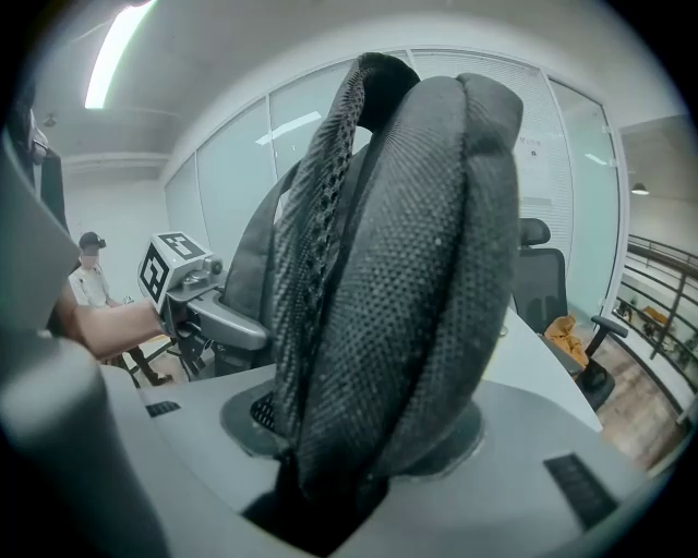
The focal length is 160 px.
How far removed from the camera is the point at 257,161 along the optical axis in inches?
38.70

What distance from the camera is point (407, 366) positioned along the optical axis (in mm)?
53

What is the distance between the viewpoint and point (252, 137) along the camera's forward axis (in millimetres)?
922

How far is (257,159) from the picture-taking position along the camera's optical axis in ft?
3.206

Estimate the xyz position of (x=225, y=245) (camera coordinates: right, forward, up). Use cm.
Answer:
(-117.0, 132.1, 29.9)

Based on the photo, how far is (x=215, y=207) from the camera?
1.214 metres

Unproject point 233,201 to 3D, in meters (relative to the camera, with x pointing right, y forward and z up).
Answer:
(-0.970, 1.143, 0.642)

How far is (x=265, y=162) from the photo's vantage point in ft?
3.195

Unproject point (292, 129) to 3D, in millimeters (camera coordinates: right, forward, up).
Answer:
(-382, 851, 998)

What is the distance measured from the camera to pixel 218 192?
3.779 feet

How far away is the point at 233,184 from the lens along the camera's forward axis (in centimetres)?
109.1

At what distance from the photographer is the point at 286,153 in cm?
92.1
